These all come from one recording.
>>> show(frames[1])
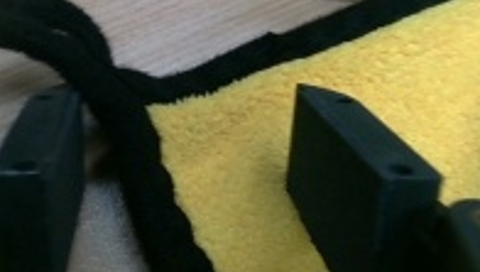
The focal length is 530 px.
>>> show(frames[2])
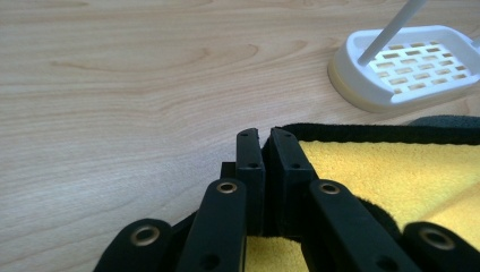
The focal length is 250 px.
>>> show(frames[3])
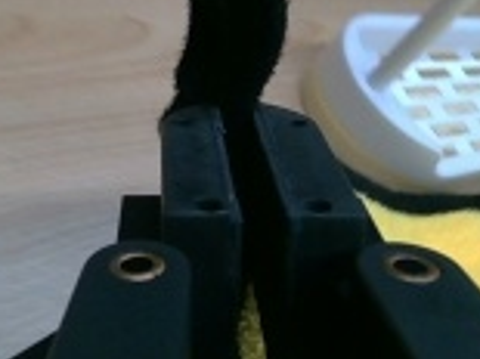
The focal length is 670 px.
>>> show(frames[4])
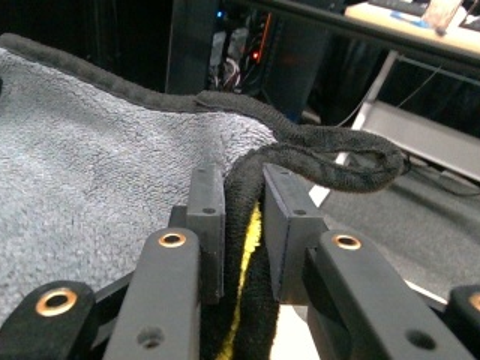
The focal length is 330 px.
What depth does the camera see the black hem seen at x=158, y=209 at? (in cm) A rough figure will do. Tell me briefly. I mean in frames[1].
Roughly 9 cm.
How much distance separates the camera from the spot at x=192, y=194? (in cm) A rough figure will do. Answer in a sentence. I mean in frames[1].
It's about 9 cm away.
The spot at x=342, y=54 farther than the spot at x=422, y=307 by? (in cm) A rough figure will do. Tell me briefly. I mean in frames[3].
16 cm behind.
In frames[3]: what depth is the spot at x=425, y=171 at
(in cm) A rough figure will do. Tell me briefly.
Somewhere near 23 cm.
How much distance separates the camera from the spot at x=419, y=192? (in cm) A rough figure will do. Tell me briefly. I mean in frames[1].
About 7 cm.
